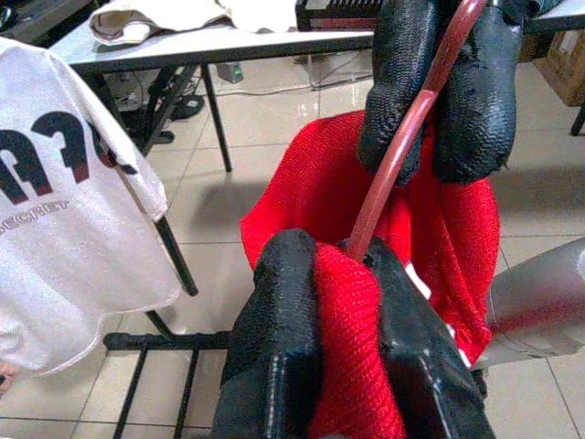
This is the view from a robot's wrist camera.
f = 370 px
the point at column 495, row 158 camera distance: 8cm
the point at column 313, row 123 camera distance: 15cm
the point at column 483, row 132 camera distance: 8cm
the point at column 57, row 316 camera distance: 59cm
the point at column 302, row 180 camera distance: 14cm
